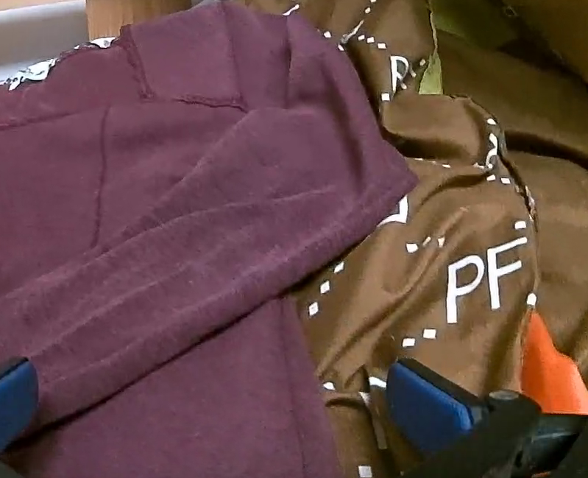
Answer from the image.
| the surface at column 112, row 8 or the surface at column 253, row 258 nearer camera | the surface at column 253, row 258 |
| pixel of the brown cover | column 486, row 280 |
